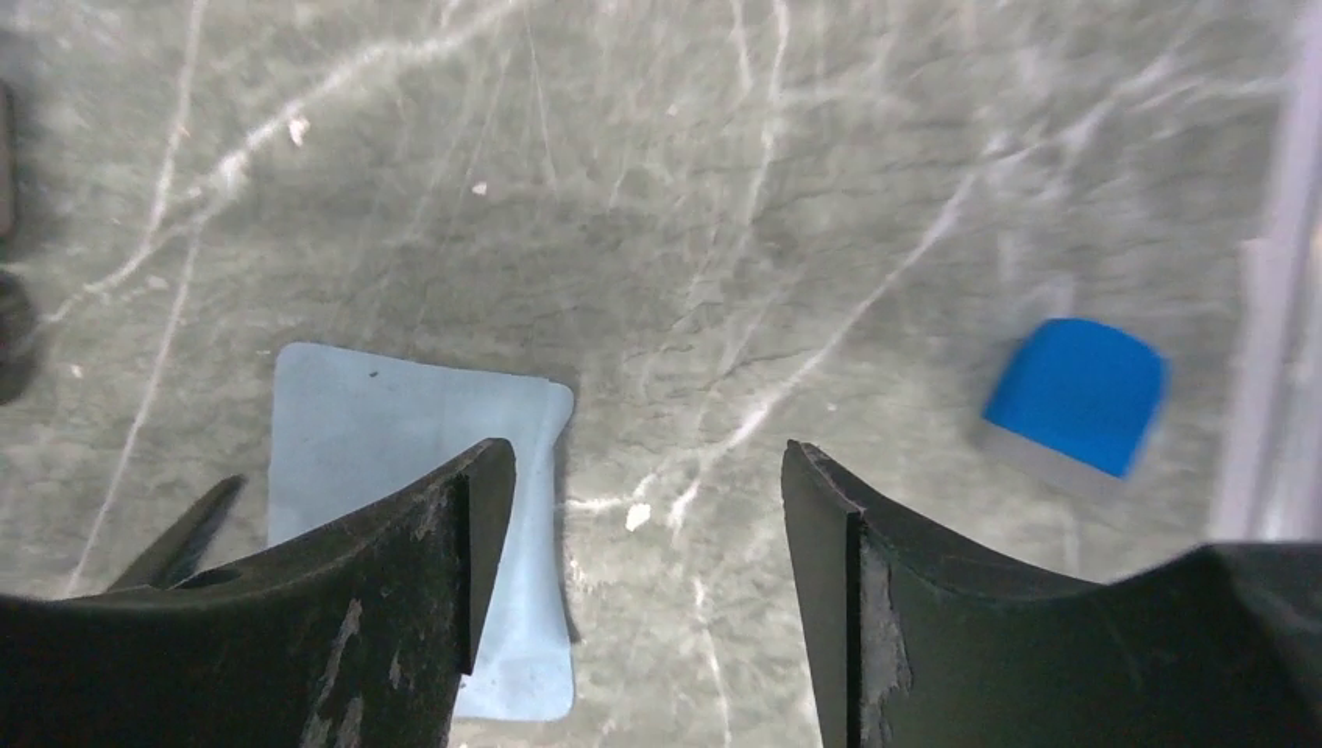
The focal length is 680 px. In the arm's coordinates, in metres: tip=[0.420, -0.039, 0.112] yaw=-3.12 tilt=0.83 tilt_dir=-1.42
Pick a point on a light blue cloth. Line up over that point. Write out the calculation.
Light blue cloth: at (378, 416)
Spot straight below the gripper: (698, 408)
Offset right in the image: about -0.124 m
Offset up in the image: about -0.005 m
Image right, in the arm's axes = (cos(yaw), sin(yaw)) = (cos(-3.12), sin(-3.12)) = (-1.000, -0.022)
Image up, in the arm's axes = (-sin(yaw), cos(yaw)) = (0.022, -1.000)
Move = offset right * image right + offset up * image up = -0.124 * (-1.000, -0.022) + (-0.005) * (0.022, -1.000) = (0.124, 0.008) m
Target = tip + move = (0.420, -0.039) + (0.124, 0.008) = (0.544, -0.031) m
Distance to move = sqrt(0.124^2 + 0.008^2) = 0.124 m
Already lined up (within 0.02 m)? 0.124 >= 0.02, so no
